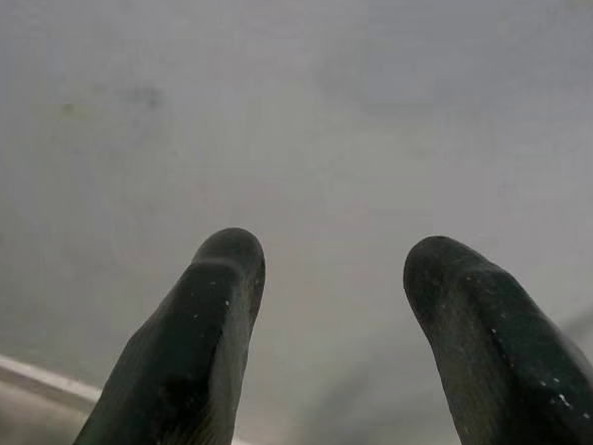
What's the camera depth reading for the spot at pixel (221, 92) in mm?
277 mm.

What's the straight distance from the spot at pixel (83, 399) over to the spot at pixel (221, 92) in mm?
789 mm.

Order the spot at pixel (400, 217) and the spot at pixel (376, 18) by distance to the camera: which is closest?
The spot at pixel (376, 18).

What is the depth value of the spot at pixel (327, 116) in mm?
265 mm.

